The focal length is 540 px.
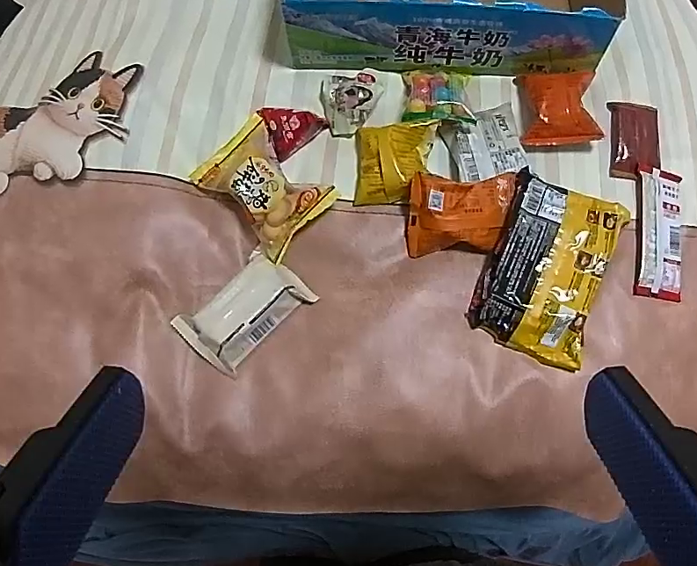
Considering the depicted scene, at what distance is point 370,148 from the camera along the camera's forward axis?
46.1cm

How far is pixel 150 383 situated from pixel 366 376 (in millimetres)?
177

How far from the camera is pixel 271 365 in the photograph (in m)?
0.43

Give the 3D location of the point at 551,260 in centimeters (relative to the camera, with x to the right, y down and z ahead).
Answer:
(16.5, -1.5, 41.9)

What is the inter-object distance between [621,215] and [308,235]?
273mm

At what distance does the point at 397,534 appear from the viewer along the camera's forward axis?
22.55 inches

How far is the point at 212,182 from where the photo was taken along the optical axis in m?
0.45

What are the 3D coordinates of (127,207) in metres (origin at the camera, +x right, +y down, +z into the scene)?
(-0.193, -0.061, 0.442)

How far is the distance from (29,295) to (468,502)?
0.42 meters

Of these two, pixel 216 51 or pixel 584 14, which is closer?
pixel 584 14

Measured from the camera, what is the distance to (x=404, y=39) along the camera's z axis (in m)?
0.44

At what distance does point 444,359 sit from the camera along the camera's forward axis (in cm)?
42.4

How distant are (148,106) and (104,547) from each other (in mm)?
550

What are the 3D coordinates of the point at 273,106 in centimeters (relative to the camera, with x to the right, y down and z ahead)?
(-7.0, -16.1, 47.4)

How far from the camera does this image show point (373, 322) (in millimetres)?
431

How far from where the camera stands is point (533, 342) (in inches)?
16.28

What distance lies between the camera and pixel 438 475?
41.8 cm

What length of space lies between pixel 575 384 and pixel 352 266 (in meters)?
0.21

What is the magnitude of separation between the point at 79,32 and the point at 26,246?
0.24 meters
